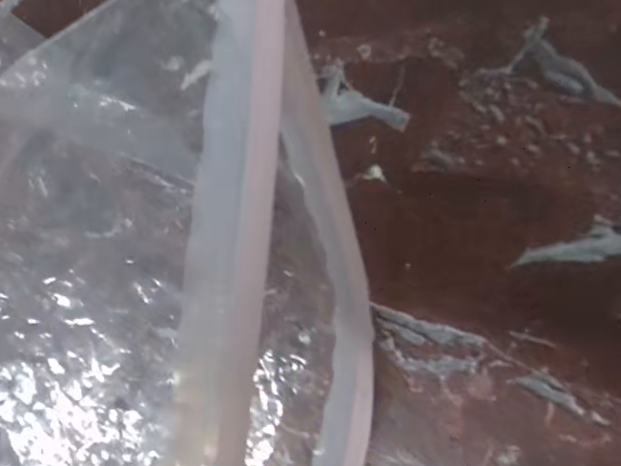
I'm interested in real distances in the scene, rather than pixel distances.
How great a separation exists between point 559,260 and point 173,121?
0.10 metres

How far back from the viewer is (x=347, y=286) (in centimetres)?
16.5

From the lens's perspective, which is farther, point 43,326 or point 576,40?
point 43,326

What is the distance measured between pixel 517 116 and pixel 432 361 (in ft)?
0.18

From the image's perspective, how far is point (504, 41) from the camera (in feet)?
0.51

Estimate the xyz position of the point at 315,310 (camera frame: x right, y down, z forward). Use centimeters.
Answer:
(0.0, 1.8, 16.7)

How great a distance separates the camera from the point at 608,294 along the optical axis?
15.5 cm

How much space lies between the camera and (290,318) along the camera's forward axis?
169mm

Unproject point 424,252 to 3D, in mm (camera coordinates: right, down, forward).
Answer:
(25, 4, 161)

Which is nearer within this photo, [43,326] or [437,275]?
[437,275]

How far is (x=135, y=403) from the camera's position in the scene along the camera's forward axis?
177 millimetres

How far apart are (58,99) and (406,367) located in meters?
0.12

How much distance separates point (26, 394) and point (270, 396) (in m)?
0.08

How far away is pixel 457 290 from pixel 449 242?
11mm

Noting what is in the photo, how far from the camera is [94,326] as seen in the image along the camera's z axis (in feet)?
0.58

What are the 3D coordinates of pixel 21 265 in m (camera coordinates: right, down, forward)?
(-0.088, 0.009, 0.182)

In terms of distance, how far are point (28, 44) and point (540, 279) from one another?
14.7cm

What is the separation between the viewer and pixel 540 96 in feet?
0.51

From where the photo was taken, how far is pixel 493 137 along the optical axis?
15.6 centimetres

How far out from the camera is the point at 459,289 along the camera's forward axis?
0.525 feet
